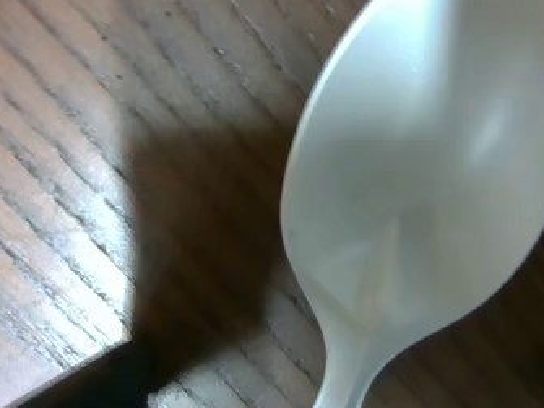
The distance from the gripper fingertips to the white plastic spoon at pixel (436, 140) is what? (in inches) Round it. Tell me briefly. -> About 2 inches straight-line.
